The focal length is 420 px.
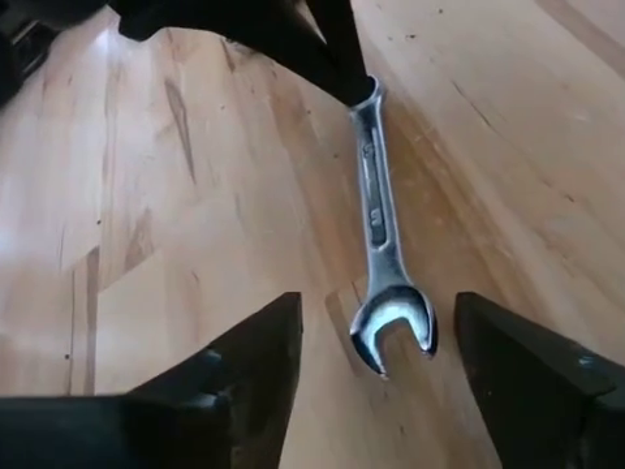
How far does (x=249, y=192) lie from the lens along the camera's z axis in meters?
0.168

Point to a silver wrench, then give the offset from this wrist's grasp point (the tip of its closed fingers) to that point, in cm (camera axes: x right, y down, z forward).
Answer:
(375,196), offset (0.0, -3.2, 2.2)

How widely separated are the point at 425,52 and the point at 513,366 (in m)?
0.108

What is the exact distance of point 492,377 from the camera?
85 millimetres

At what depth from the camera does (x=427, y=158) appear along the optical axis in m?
0.125

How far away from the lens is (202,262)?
16.9cm

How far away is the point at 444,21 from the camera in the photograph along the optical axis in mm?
141

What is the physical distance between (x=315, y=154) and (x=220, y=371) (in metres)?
0.103

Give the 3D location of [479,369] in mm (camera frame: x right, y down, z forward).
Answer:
(37, 30, 91)

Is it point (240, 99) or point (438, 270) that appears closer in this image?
point (438, 270)

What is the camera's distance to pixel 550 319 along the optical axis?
3.57 inches

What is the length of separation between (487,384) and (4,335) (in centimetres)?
26.9

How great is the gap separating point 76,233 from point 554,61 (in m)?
0.238

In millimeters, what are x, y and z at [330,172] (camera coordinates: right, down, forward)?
(6, -21, 147)

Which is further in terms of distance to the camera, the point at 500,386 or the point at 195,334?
the point at 195,334

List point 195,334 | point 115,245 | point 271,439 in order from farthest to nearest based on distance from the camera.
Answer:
1. point 115,245
2. point 195,334
3. point 271,439

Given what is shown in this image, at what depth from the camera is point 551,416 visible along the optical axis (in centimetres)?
6.5

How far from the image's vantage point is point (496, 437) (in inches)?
3.31
